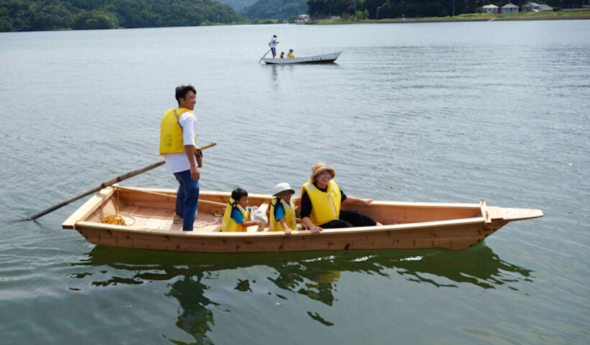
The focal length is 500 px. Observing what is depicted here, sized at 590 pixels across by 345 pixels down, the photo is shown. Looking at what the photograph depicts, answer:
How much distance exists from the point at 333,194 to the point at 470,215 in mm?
2078

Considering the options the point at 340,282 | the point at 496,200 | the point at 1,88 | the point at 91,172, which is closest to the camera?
the point at 340,282

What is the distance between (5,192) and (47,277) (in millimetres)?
4282

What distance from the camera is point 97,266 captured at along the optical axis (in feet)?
24.5

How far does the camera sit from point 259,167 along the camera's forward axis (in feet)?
39.0

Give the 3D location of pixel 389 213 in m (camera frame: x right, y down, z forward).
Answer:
(1.50, 0.66, 8.00)

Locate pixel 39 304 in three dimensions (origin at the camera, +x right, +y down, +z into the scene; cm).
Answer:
(-326, 169, 644)

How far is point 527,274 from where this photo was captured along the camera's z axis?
698cm

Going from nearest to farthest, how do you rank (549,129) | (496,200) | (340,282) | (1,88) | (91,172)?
(340,282)
(496,200)
(91,172)
(549,129)
(1,88)

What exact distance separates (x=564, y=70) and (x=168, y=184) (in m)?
23.5

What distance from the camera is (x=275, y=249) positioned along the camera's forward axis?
7434 millimetres

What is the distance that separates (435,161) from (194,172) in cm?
689

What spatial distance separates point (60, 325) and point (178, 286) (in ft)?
5.01

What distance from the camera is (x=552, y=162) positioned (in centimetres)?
1139

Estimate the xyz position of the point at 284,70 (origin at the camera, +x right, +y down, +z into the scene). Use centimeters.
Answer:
(-71, -694, 3431)

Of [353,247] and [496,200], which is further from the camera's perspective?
[496,200]

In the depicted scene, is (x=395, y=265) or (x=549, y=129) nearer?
(x=395, y=265)

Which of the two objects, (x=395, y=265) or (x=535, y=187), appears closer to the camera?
(x=395, y=265)

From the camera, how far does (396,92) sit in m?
22.0

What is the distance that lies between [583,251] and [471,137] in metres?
6.72

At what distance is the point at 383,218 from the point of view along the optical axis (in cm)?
804

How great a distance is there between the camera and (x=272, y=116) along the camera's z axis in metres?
18.1

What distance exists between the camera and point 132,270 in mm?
7344
